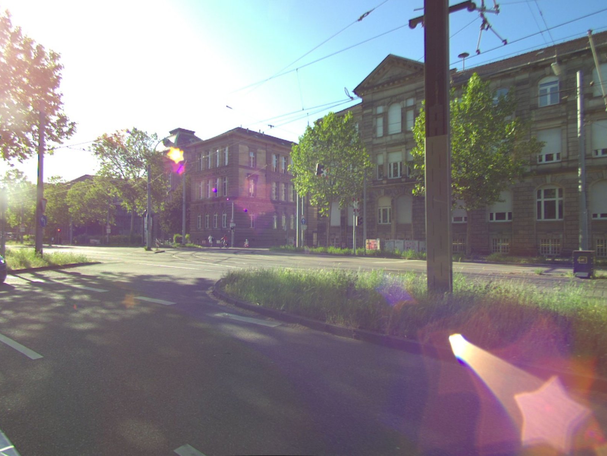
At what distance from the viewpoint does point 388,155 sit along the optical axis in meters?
39.9

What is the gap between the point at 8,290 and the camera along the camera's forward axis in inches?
392

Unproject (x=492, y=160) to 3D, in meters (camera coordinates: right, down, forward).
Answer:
(12.84, -4.51, 26.93)

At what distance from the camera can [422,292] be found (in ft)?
25.5

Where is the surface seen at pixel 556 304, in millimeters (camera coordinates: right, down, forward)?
(3688, 1091, 5845)

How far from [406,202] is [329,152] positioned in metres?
9.80

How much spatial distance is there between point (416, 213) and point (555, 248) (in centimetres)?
1116

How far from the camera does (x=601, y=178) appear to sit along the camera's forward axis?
97.0 feet

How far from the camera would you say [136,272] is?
14.5 metres

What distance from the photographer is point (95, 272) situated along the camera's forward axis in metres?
14.9

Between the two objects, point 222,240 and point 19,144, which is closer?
point 19,144

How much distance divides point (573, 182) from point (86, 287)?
3387cm

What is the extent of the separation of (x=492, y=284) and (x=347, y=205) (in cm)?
2965

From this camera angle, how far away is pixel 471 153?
24.9 metres

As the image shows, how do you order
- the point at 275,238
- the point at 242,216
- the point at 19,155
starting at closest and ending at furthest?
the point at 19,155, the point at 242,216, the point at 275,238

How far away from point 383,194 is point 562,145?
1491 centimetres

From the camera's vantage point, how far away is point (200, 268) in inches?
636

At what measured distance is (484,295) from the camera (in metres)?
5.92

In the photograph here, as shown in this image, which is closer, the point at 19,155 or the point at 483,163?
the point at 19,155

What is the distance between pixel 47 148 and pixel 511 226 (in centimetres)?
3503

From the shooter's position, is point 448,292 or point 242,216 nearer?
point 448,292

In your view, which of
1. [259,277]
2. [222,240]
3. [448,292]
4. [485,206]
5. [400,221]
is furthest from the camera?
[222,240]

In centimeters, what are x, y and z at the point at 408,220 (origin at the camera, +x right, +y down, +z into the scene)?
(1024, -67, 3815)
